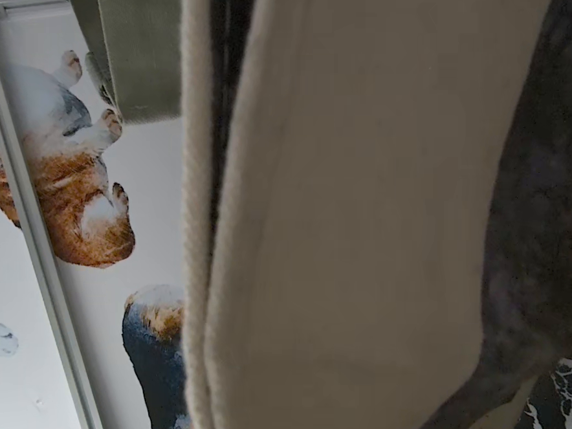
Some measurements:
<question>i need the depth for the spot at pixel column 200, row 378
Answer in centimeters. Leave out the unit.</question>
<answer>7.2</answer>
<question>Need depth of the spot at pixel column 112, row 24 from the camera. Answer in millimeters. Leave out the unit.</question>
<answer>244</answer>
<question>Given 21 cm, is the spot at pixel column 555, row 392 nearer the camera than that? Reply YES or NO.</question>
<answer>NO</answer>
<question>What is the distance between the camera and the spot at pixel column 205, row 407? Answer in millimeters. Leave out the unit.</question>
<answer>72</answer>
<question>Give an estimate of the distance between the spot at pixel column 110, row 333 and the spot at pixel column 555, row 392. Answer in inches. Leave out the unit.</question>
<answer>22.4</answer>
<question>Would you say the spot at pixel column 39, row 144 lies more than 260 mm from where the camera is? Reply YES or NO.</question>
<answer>YES</answer>
